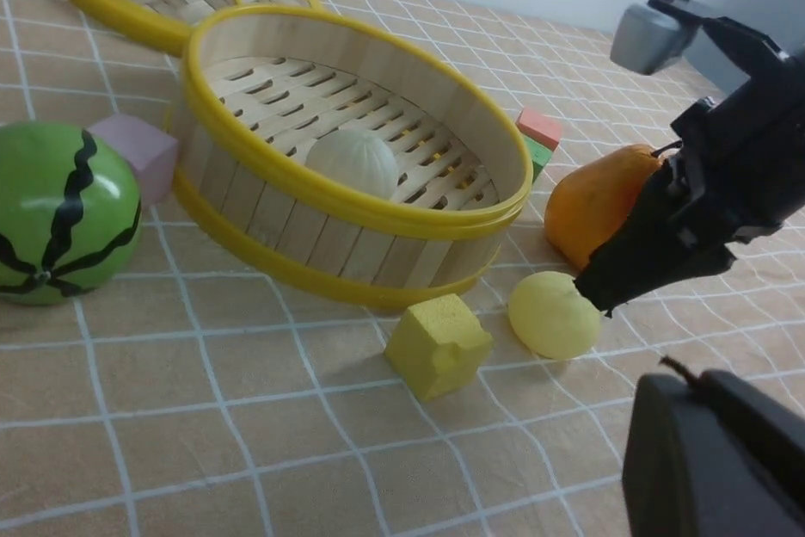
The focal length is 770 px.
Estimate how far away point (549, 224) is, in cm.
54.3
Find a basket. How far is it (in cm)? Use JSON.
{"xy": [297, 73], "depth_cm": 54.7}
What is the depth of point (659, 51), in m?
0.348
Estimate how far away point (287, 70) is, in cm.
54.2
